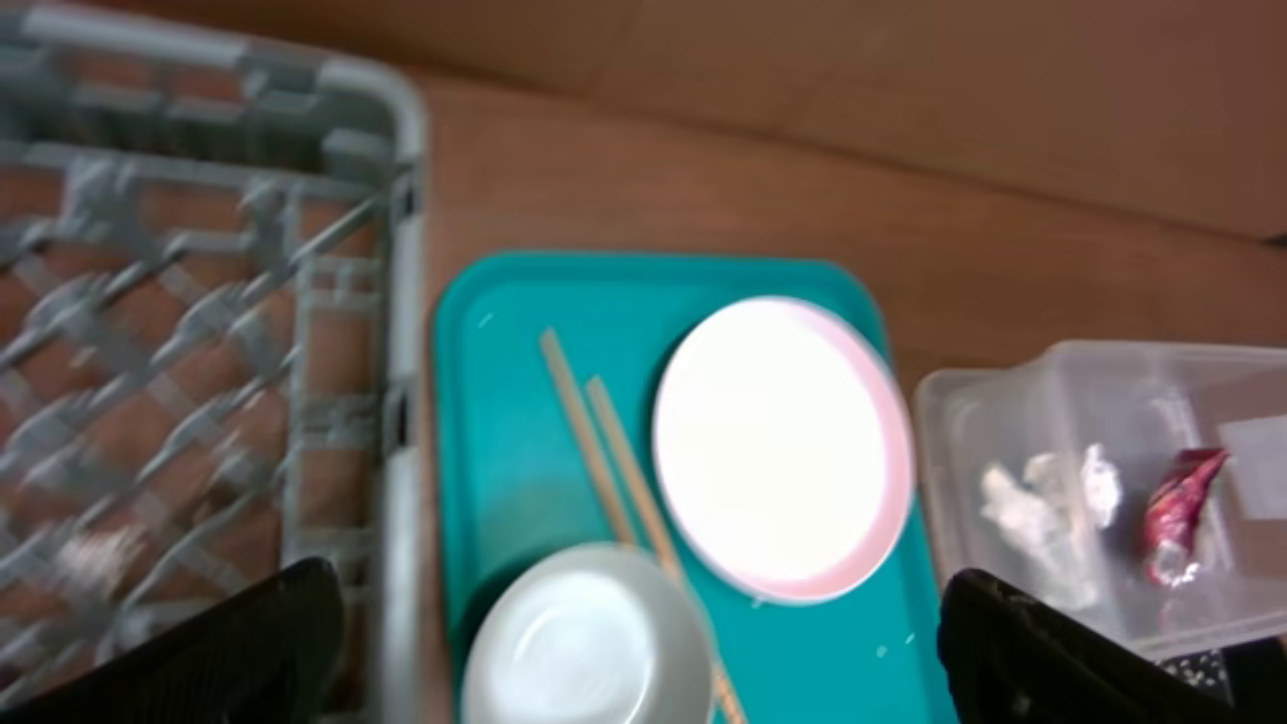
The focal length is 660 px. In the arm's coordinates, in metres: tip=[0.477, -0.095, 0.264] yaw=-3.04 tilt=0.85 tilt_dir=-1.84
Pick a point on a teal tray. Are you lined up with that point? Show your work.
Teal tray: pixel (833, 662)
Going straight down, the gripper lands at: (438, 581)
Error right in the image ≈ 0.237 m
Error up in the image ≈ -0.045 m
Image right, in the arm's axes = (cos(yaw), sin(yaw)) = (cos(-3.04), sin(-3.04)) = (-0.995, -0.101)
Image up, in the arm's axes = (-sin(yaw), cos(yaw)) = (0.101, -0.995)
Move = error right × image right + error up × image up = 0.237 × (-0.995, -0.101) + (-0.045) × (0.101, -0.995) = (-0.240, 0.021) m
Goal = tip + move = (0.477, -0.095) + (-0.240, 0.021) = (0.237, -0.074) m
Distance to move = √((-0.240)² + 0.021²) = 0.241 m
Lined up (within 0.02 m)? 0.241 ≥ 0.02, so no
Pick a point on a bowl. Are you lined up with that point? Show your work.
Bowl: pixel (779, 413)
Going straight down, the gripper lands at: (438, 581)
Error right in the image ≈ 0.202 m
Error up in the image ≈ 0.106 m
Image right, in the arm's axes = (cos(yaw), sin(yaw)) = (cos(-3.04), sin(-3.04)) = (-0.995, -0.101)
Image up, in the arm's axes = (-sin(yaw), cos(yaw)) = (0.101, -0.995)
Move = error right × image right + error up × image up = 0.202 × (-0.995, -0.101) + 0.106 × (0.101, -0.995) = (-0.190, -0.126) m
Goal = tip + move = (0.477, -0.095) + (-0.190, -0.126) = (0.287, -0.221) m
Distance to move = √((-0.190)² + (-0.126)²) = 0.228 m
Lined up (within 0.02 m)? 0.228 ≥ 0.02, so no
